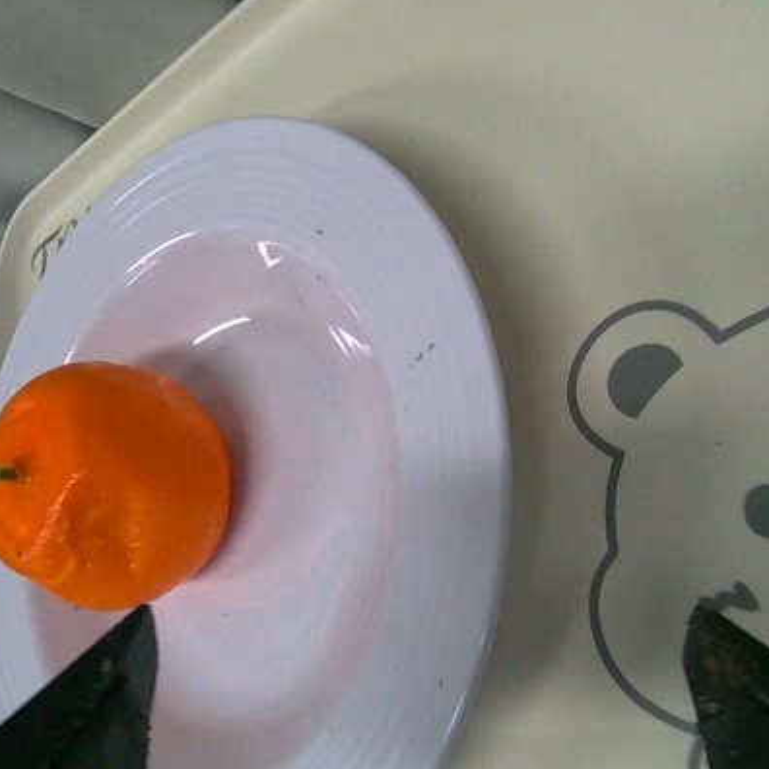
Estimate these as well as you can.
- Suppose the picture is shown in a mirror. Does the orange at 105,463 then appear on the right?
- Yes.
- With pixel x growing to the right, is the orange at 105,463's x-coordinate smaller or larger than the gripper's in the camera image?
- Smaller.
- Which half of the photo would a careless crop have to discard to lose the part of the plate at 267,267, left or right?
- Left.
